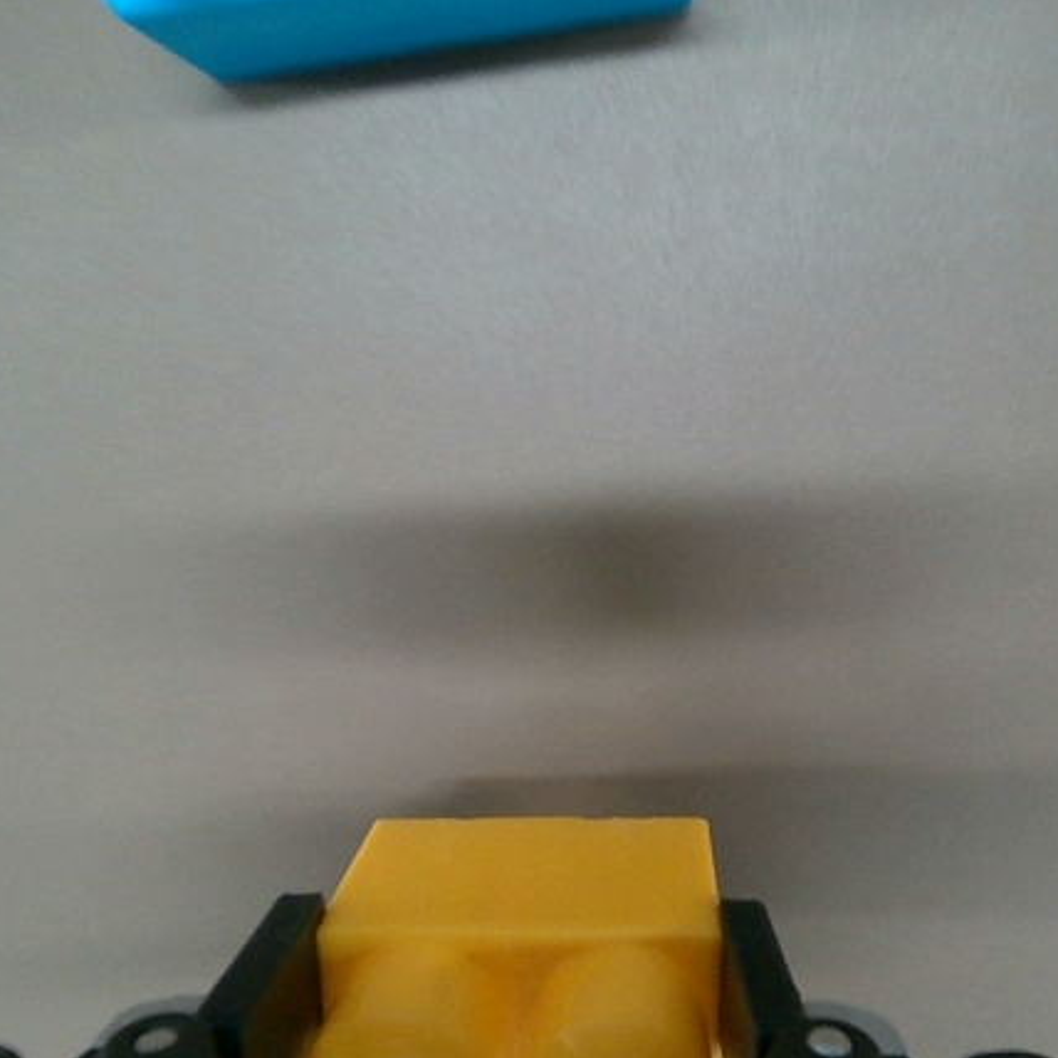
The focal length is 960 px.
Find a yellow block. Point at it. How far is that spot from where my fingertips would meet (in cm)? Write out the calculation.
Where the fingertips would meet: at (521, 941), depth ≈ 16.4 cm
Yellow block: at (532, 962), depth ≈ 13.8 cm
Forward = object depth - fingertip depth = 13.8 - 16.4 = -2.6 cm
Right of the fingertips ≈ 0.3 cm
Down from the fingertips ≈ -0.7 cm
Distance = √(forward² + right² + down²) = √((-2.6)² + 0.3² + (-0.7)²) = 2.7 cm
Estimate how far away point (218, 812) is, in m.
0.223
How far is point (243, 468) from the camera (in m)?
0.203
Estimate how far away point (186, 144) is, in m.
0.188
